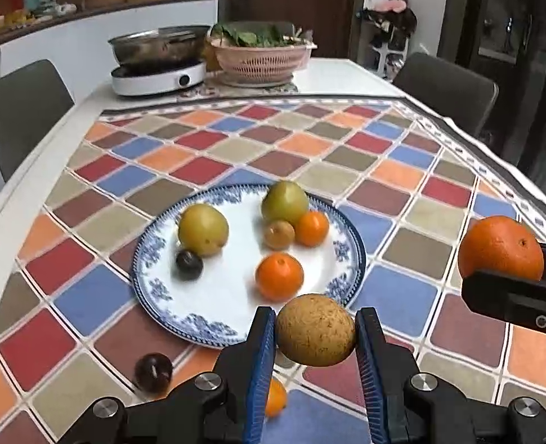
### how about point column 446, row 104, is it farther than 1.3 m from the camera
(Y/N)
N

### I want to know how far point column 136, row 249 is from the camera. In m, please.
Approximately 0.316 m

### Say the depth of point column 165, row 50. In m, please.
Approximately 0.688 m

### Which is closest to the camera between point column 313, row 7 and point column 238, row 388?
Point column 238, row 388

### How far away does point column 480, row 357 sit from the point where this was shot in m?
Approximately 0.230 m

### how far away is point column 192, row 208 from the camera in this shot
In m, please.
Approximately 0.311 m

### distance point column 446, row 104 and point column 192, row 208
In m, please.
Approximately 0.711 m

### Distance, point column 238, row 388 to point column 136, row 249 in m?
Approximately 0.268 m

